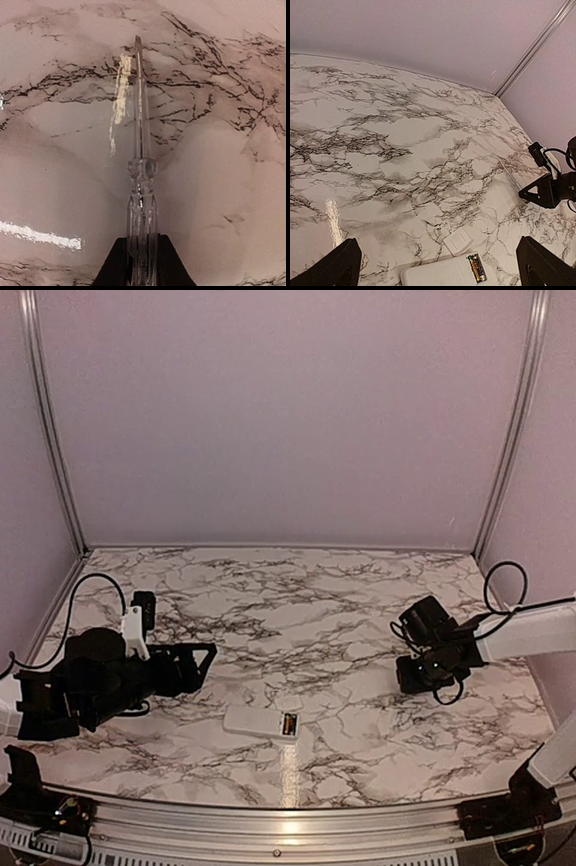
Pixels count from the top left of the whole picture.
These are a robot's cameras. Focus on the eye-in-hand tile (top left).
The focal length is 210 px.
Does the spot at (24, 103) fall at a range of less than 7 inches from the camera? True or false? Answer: true
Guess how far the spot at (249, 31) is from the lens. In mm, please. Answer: 97 millimeters
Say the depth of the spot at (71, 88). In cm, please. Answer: 9.3 centimeters
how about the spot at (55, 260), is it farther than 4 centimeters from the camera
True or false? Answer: true
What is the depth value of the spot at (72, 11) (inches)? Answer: 3.6 inches
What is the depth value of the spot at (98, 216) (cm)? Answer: 9.4 centimeters
